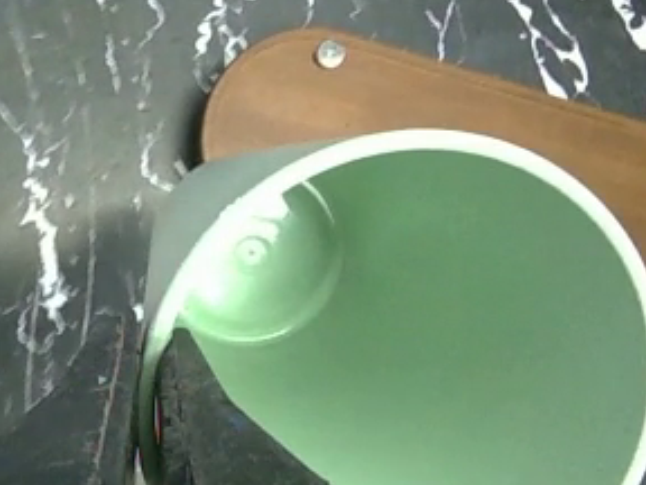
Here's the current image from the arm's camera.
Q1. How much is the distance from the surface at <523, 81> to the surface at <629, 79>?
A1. 5.7 centimetres

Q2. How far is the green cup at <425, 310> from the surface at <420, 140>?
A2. 7.3 centimetres

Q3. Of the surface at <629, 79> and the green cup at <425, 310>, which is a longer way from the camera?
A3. The surface at <629, 79>

